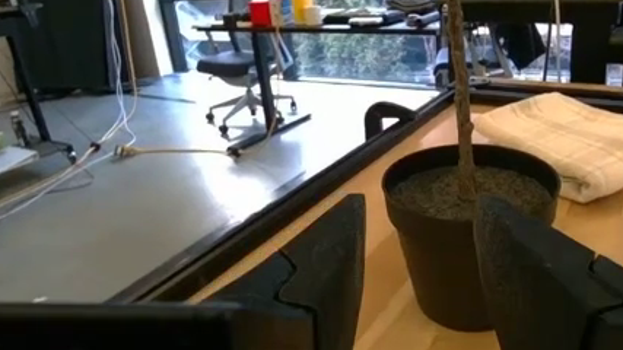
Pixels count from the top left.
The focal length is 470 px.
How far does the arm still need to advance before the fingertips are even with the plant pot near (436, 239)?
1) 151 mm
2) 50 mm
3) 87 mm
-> 1
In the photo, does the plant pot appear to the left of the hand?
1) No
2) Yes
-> 1
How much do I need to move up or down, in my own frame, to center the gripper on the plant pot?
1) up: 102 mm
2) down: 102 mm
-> 2
